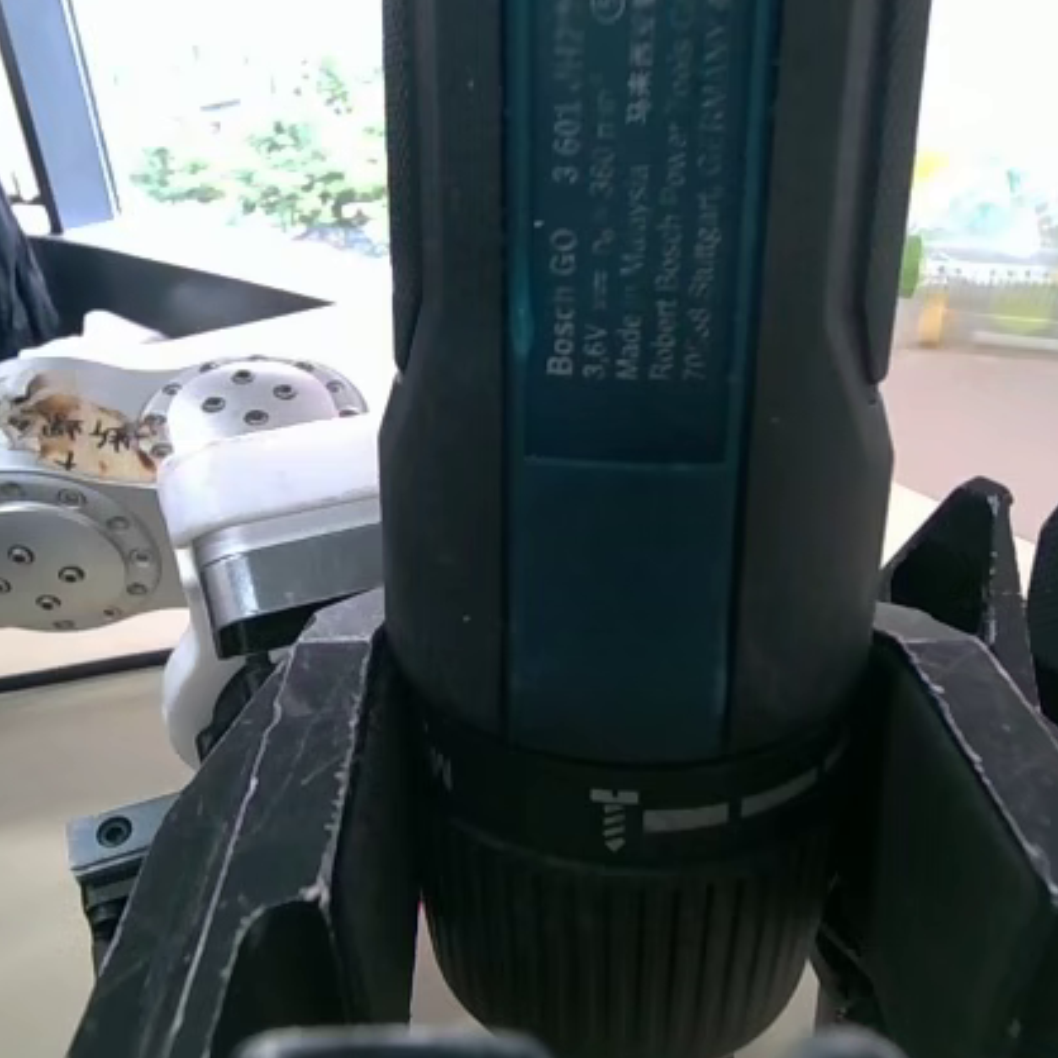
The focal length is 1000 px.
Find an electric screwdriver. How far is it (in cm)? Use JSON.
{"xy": [654, 105], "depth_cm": 5.7}
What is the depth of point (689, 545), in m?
0.06
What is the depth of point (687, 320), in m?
0.06
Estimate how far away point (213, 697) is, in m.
0.18
